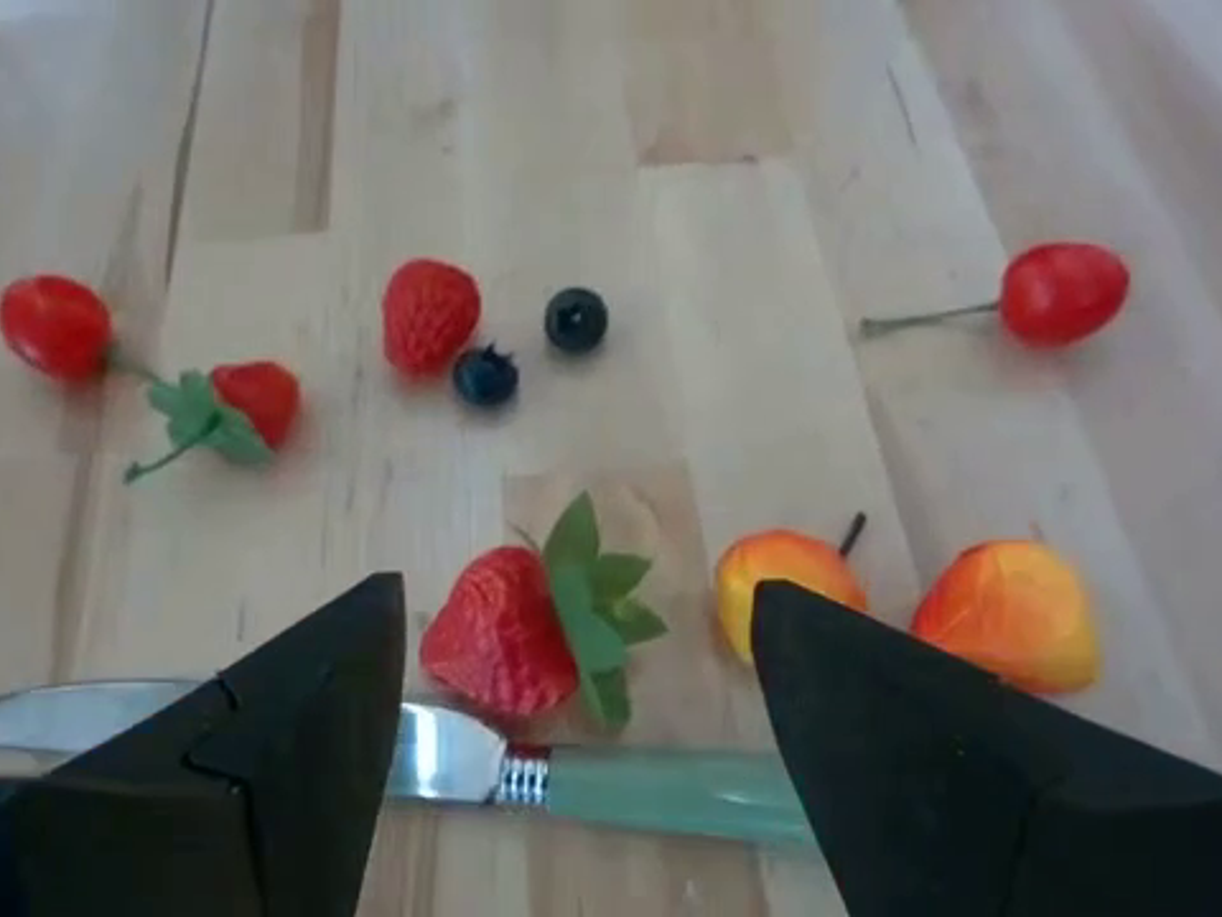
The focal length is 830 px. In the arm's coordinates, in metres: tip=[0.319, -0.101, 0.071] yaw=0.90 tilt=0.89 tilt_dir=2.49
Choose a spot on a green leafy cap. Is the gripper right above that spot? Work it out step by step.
Green leafy cap: pixel (581, 607)
Where the gripper would land: (568, 716)
Error right in the picture ≈ 0.002 m
Error up in the picture ≈ 0.015 m
Picture right, in the arm's axes = (cos(yaw), sin(yaw)) = (cos(0.90), sin(0.90)) = (0.622, 0.783)
Picture up, in the arm's axes = (-sin(yaw), cos(yaw)) = (-0.783, 0.622)
Move = error right × picture right + error up × picture up = 0.002 × (0.622, 0.783) + 0.015 × (-0.783, 0.622) = (-0.011, 0.011) m
Target = tip + move = (0.319, -0.101) + (-0.011, 0.011) = (0.308, -0.090) m
Length of the move = √((-0.011)² + 0.011²) = 0.016 m
Lined up (within 0.02 m)? 0.016 < 0.02, so yes
